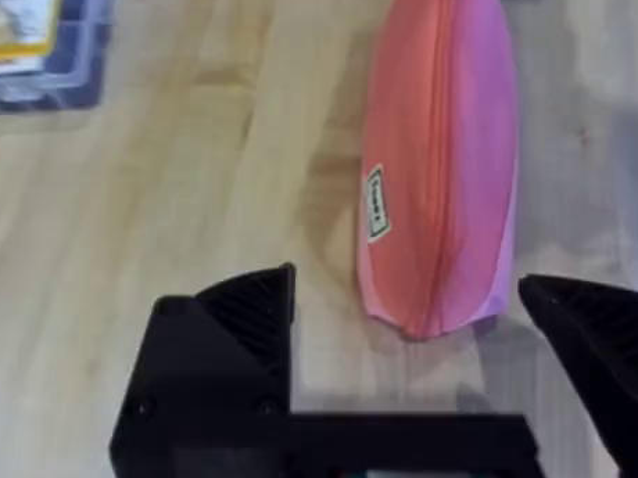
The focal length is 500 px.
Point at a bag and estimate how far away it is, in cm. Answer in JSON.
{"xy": [434, 247], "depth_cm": 20.8}
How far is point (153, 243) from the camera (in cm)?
31.1
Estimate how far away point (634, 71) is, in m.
0.319
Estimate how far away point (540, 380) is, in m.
0.264
